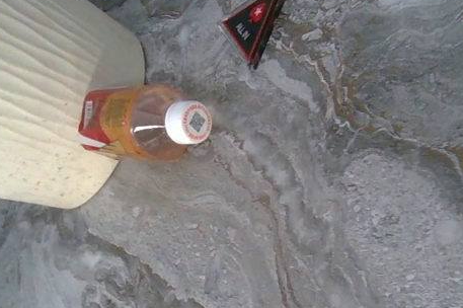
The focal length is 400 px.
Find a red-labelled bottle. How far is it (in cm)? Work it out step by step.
Pixel: (140, 121)
Edge pixels: (144, 85), (144, 158)
Size in pixels = 158 - 85 = 73 px
Physical size ≈ 5.4 cm
Depth = focal length · physical size / size in pixels = 400 · 5.4 / 73 = 29.6 cm
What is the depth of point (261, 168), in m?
0.265
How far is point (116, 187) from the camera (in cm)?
39.3
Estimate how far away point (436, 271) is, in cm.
17.8
